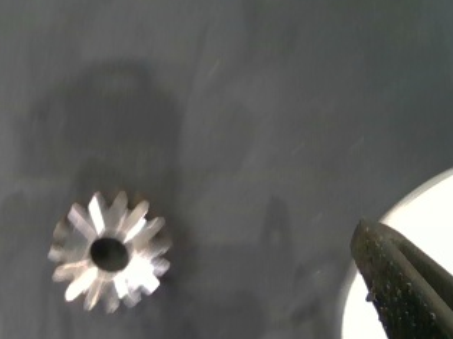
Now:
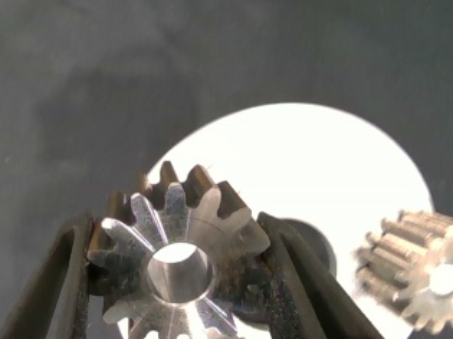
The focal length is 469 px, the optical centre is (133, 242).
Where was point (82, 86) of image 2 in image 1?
[379, 101]
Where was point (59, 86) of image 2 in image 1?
[360, 96]
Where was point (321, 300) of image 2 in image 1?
on the gripper
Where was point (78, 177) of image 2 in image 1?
[347, 182]
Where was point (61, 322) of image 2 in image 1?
on the gripper
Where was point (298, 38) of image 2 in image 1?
out of view
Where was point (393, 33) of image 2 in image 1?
out of view
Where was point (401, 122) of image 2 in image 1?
out of view
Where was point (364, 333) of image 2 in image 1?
on the gripper
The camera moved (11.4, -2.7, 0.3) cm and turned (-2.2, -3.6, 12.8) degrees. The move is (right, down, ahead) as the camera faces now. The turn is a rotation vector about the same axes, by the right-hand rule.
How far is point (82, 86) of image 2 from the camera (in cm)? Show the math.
In image 1: (379, 101)
Lens distortion: small
Without the rotation = (379, 101) rotated by (2.2, 3.6, -12.8) degrees = (380, 19)
Parallax in x = 380 - 82 = 298 px
Pixels from centre = 380 - 133 = 247 px
Depth = (focal length * move right - pixels from centre * move ahead) / parallax = (469 * 11.4 - 247 * 0.3) / 298 = (5346.6 - 74.1) / 298 = 5272.5 / 298 = 17.7 cm
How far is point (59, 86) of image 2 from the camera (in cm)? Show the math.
In image 1: (360, 96)
Lens distortion: small
Without the rotation = (360, 96) rotated by (2.2, 3.6, -12.8) degrees = (359, 19)
Parallax in x = 359 - 59 = 300 px
Pixels from centre = 359 - 133 = 226 px
Depth = (focal length * move right - pixels from centre * move ahead) / parallax = (469 * 11.4 - 226 * 0.3) / 300 = (5346.6 - 67.8) / 300 = 5278.8 / 300 = 17.6 cm
